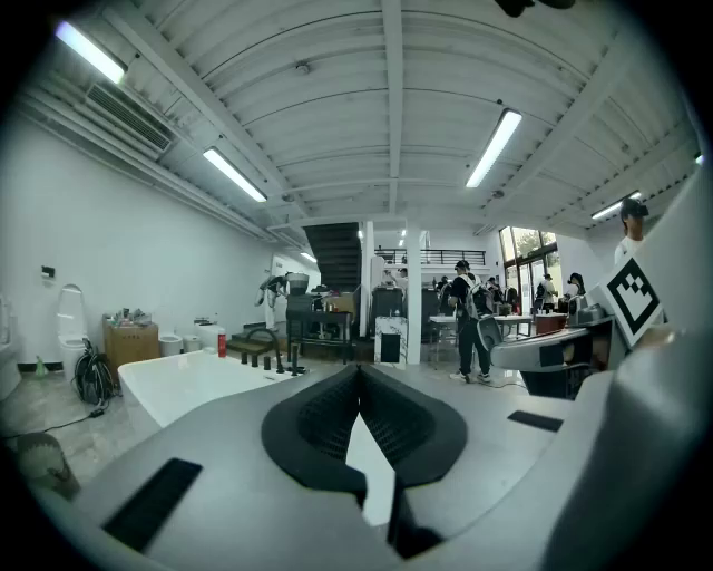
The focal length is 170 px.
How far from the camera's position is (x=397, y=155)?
223.4cm

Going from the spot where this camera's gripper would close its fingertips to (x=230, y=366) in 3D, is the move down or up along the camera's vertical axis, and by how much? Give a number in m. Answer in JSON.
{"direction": "down", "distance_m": 0.677}

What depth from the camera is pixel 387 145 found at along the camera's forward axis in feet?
7.341

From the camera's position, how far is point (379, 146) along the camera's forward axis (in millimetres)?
2276

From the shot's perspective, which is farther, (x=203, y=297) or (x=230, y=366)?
(x=203, y=297)

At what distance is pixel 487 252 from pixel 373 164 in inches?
423.05

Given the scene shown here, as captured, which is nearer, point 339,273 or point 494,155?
point 494,155

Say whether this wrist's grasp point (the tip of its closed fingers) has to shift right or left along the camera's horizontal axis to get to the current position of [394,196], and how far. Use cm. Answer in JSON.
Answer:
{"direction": "right", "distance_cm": 74.6}

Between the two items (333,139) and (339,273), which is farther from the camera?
(339,273)

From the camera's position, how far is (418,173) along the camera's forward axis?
9.290 ft

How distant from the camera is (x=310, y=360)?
335.2 cm

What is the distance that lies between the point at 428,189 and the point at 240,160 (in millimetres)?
3786

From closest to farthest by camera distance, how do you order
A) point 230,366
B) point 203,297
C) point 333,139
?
point 230,366
point 333,139
point 203,297

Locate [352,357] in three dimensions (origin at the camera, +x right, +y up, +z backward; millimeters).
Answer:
(-154, -1737, -3582)

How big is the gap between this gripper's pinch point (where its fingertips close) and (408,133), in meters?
2.976

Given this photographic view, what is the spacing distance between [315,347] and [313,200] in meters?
3.540

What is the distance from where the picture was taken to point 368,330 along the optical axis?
4.007 meters

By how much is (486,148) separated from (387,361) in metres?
3.716

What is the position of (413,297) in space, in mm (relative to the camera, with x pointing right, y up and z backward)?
(1183, -372, -3557)

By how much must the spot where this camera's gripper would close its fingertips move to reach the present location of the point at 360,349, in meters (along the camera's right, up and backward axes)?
(0.013, -1.487, -3.458)

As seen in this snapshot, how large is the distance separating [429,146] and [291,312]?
3.906 m

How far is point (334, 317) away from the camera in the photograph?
3.182 m

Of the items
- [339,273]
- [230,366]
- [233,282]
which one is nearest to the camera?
[230,366]

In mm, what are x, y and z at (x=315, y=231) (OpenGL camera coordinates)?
(-1323, 1481, -4922)

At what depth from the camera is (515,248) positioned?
7.743 metres

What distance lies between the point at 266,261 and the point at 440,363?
19.751ft

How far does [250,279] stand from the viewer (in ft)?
15.366
